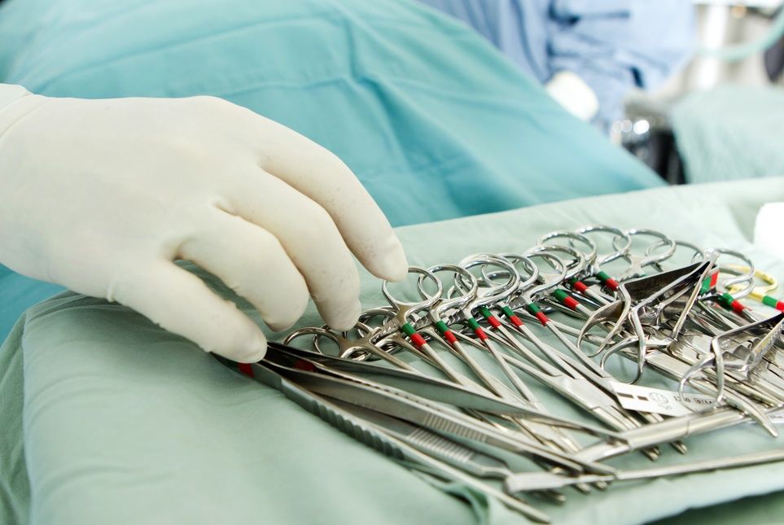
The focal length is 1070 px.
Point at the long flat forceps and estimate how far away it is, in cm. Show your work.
Location: (383, 439)
Edges: (251, 370), (549, 522)
Size in the image = √((549 − 251)² + (522 − 370)²) = 335 px
Real size ≈ 13.0 cm
Depth = focal length × real size ÷ size in the image = 1070 × 13.0 ÷ 335 = 41.5 cm
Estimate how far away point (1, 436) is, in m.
0.469
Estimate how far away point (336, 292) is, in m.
0.464
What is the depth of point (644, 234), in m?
0.612
